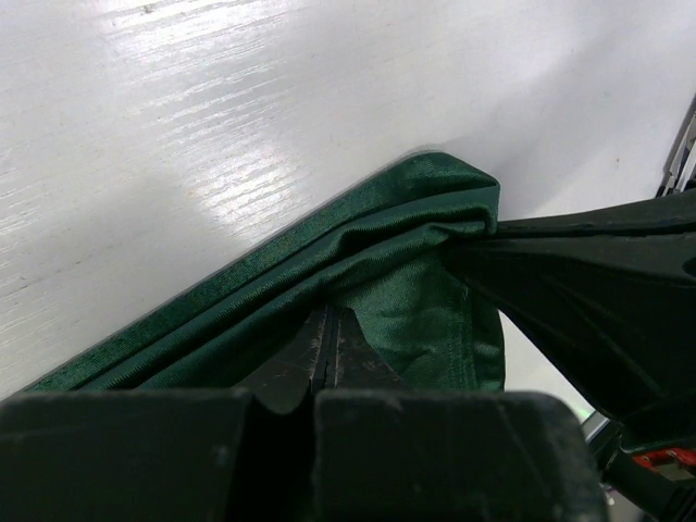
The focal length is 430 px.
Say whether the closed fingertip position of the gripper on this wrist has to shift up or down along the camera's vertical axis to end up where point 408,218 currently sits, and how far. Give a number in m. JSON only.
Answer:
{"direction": "up", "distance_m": 0.033}

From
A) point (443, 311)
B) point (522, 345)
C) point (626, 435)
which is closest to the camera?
point (626, 435)

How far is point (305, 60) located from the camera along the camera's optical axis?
0.11m

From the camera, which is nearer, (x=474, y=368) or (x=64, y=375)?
(x=64, y=375)

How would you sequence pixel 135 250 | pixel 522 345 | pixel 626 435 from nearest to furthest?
pixel 135 250 → pixel 626 435 → pixel 522 345

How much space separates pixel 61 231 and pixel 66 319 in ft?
0.08

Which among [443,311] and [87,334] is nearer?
[87,334]

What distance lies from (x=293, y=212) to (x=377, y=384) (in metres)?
0.07

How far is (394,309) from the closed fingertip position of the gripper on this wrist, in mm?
25

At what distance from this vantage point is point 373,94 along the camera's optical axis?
0.13 meters

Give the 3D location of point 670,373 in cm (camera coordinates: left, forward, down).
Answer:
(-8.9, 11.7, 3.0)

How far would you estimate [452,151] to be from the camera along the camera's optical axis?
0.516 feet

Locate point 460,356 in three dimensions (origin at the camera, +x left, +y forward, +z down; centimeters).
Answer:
(-5.1, 19.8, 4.2)

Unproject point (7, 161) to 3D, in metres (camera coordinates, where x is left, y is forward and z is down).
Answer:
(0.072, 0.088, -0.022)

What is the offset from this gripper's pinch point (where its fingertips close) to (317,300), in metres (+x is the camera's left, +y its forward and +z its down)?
(0.005, -0.009, -0.005)

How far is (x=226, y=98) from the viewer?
10.7cm

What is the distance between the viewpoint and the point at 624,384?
130 mm

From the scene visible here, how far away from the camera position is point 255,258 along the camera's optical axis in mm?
127

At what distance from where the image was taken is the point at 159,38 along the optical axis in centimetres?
9.4

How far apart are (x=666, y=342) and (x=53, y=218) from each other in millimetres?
158

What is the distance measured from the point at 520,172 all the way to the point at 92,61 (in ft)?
0.52

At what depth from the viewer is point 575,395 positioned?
1.099ft

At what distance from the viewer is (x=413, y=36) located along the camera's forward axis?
0.426 ft

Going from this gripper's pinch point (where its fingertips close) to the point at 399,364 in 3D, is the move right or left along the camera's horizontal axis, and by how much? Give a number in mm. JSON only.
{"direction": "right", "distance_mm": 26}

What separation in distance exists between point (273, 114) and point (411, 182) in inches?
2.06

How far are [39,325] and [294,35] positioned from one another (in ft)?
0.32

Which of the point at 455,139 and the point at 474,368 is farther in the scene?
the point at 474,368
